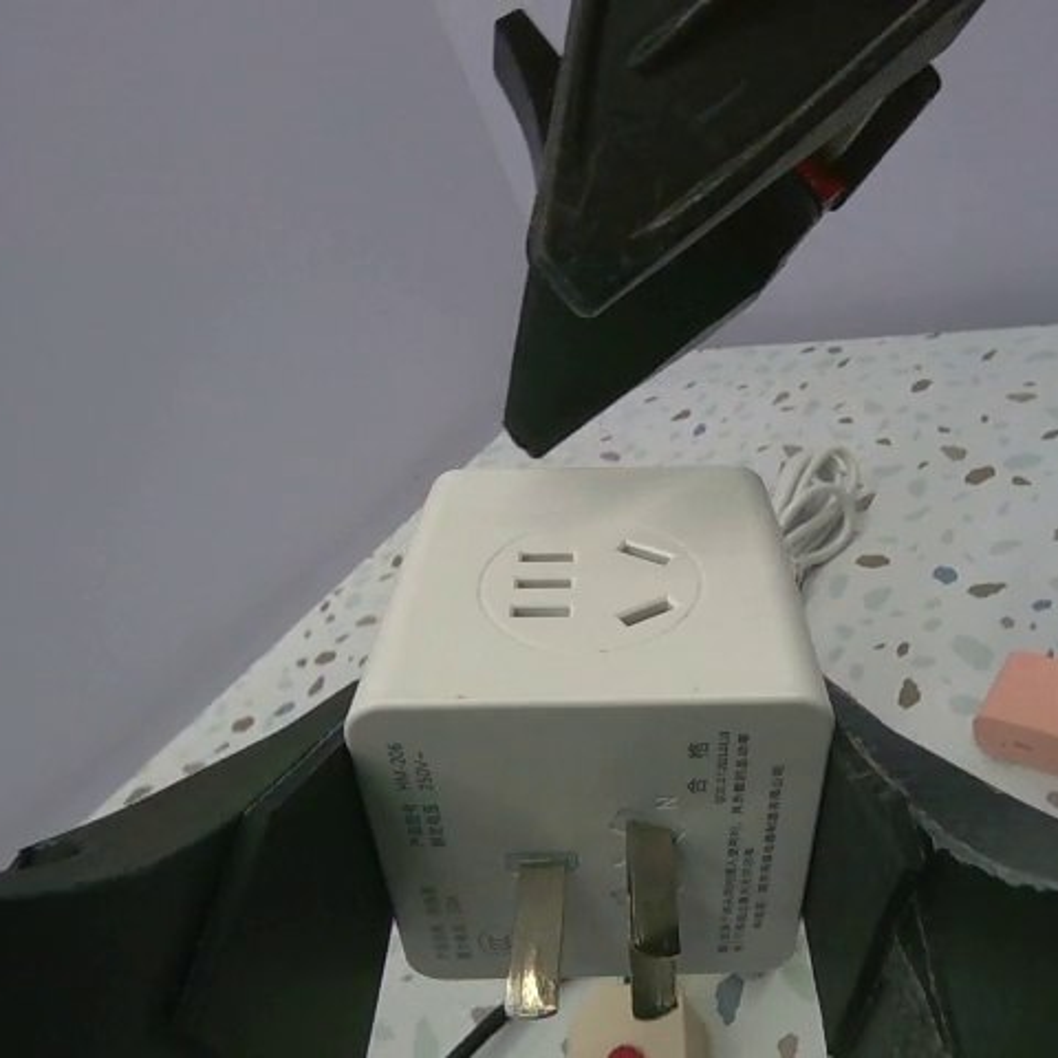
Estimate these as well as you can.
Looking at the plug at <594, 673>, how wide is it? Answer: 5.8 cm.
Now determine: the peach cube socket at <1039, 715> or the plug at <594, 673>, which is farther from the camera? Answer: The peach cube socket.
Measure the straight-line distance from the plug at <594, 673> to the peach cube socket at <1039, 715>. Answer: 30.8 cm.
